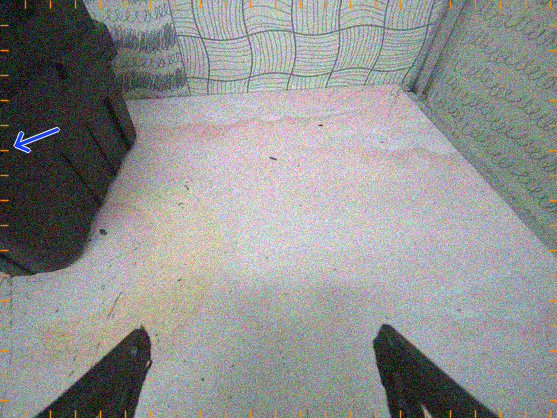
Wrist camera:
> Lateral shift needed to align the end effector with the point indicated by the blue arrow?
Left 142 mm.
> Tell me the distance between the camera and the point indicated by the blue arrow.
About 137 mm.
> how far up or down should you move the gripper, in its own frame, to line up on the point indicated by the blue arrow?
Up 57 mm.
